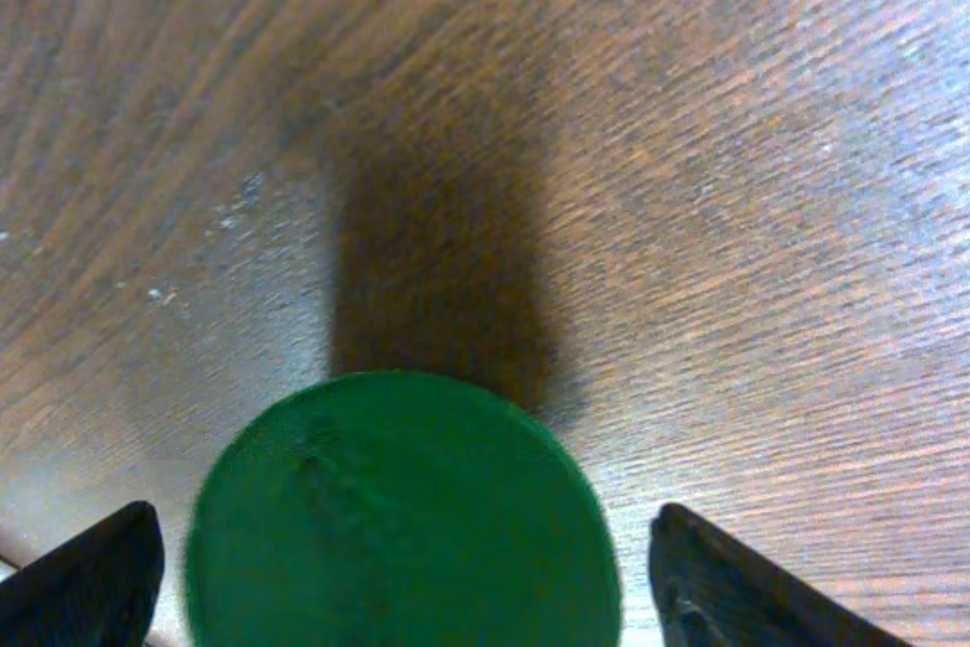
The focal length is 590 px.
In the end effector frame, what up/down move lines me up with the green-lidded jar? Estimate: 0.4 centimeters up.
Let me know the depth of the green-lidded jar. Estimated at 9.2 centimeters.
